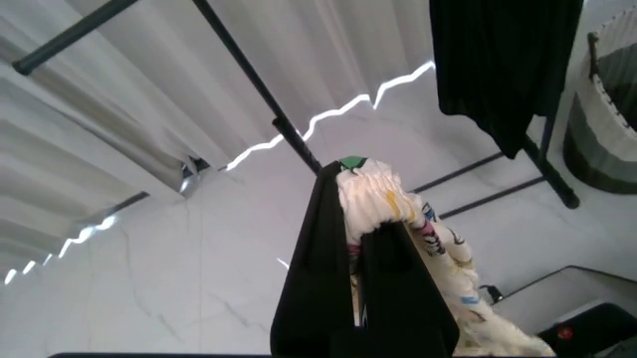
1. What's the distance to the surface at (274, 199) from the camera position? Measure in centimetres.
166.6
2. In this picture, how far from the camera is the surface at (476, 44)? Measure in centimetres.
76.3
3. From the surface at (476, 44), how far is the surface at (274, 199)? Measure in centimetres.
116.2
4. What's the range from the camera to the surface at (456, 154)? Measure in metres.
1.401
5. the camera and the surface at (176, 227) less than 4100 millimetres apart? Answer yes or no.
yes
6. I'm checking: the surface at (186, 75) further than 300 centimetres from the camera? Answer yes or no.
no
